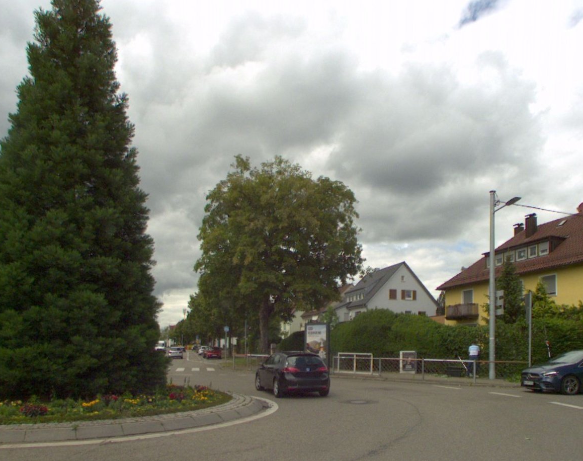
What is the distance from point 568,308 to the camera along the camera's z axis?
26.5 m

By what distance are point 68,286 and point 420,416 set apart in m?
8.68

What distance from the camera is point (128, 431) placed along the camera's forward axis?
8.00m

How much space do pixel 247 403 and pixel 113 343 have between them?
351 cm

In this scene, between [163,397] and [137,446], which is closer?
[137,446]

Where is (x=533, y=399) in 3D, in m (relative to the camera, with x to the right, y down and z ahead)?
(7.10, 4.87, 13.87)

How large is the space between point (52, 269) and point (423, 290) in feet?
191

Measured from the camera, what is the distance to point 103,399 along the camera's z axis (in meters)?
10.0

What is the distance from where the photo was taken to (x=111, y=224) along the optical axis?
12.2 m

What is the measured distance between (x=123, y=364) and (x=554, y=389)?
13428 mm

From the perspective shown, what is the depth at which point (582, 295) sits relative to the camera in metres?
30.6

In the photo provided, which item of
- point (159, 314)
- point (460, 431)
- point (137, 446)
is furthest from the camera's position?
point (159, 314)

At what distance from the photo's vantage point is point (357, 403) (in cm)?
1297

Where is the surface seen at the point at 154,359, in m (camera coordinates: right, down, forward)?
(-3.59, 3.29, 12.24)

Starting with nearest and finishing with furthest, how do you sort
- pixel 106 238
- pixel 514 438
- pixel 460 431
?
1. pixel 514 438
2. pixel 460 431
3. pixel 106 238

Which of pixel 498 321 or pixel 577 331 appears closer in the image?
pixel 577 331

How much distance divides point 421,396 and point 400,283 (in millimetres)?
49892

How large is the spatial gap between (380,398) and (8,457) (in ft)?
33.8

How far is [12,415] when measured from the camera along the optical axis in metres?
8.43

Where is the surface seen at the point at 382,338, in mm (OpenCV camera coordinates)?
(4783, 5639, 25379)

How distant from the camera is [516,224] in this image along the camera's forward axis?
44.1 metres

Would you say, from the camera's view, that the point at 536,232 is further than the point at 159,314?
Yes

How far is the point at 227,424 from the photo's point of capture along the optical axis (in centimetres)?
915
